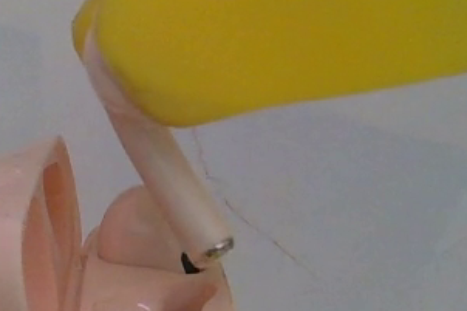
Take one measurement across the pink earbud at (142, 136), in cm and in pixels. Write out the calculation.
Real size ≈ 2.9 cm
Edge pixels: (87, 47), (218, 257)
Size in pixels = √((218 - 87)² + (257 - 47)²) = 248 px
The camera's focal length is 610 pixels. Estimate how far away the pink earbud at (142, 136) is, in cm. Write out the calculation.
Distance = focal length × real size / size in pixels = 610 × 2.9 / 248 = 7.1 cm
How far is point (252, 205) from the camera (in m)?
0.341
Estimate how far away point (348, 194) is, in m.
0.357
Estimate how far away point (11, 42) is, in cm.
47.6
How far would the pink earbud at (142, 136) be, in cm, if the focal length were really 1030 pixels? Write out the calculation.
Distance = focal length × real size / size in pixels = 1030 × 2.9 / 248 = 12.0 cm
